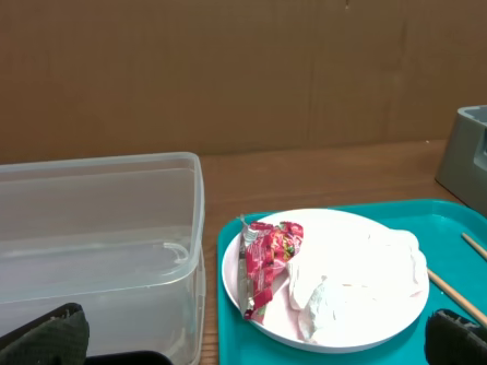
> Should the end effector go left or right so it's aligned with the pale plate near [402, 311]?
right
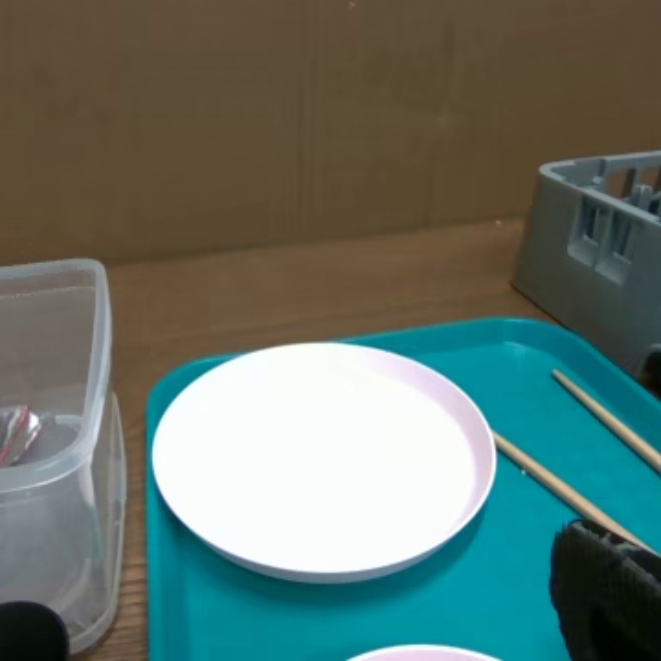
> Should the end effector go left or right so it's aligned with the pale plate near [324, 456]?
right
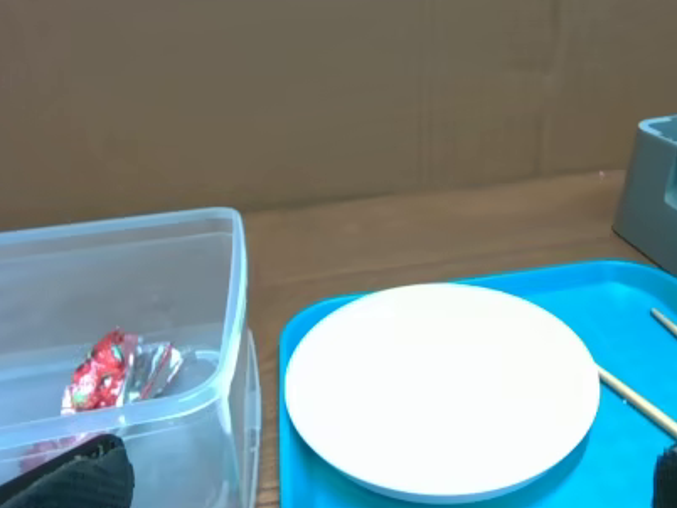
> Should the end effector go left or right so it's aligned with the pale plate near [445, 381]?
right
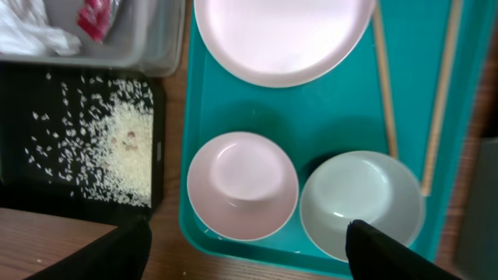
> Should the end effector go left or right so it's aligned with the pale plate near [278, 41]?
right
